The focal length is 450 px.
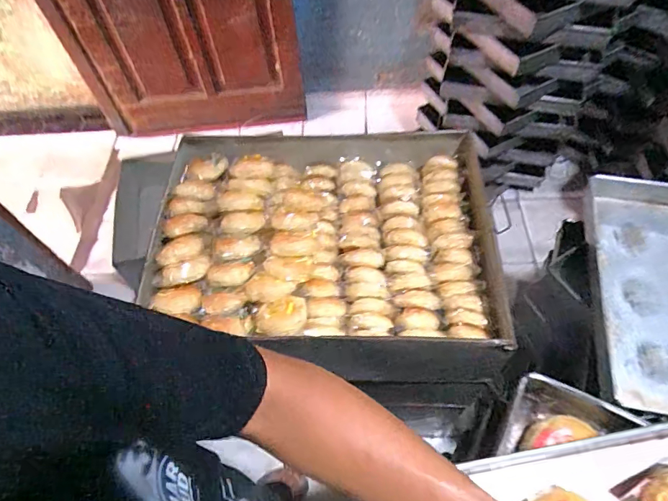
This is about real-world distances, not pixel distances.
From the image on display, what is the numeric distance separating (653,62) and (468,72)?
0.533 meters

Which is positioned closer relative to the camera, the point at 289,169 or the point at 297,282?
the point at 297,282

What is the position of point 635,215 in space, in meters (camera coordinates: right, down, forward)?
(0.589, -0.068, 0.868)

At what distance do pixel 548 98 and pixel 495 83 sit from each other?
18.9cm

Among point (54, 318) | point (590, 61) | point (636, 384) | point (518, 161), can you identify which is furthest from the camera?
point (518, 161)

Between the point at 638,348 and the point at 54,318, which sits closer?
the point at 54,318

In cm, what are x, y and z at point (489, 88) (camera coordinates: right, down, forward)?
(51.2, -53.3, 146.6)

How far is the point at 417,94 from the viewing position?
66.95 inches

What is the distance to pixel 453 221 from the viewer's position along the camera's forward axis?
92.1 cm

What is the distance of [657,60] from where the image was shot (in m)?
1.322

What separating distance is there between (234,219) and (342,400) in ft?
1.923

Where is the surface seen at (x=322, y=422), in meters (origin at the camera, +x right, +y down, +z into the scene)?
(-0.010, 0.141, 0.365)

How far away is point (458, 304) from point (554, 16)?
929 millimetres

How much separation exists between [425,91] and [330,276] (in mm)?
1088

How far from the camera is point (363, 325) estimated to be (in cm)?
83.8

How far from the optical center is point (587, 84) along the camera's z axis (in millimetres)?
1422

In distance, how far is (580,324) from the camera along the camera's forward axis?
789 mm

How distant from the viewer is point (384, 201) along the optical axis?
98.0 centimetres

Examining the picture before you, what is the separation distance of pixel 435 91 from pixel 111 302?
1.568 metres

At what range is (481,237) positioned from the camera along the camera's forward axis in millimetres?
896

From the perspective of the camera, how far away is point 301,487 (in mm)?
458

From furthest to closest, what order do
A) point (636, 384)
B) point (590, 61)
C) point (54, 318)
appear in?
point (590, 61) → point (636, 384) → point (54, 318)
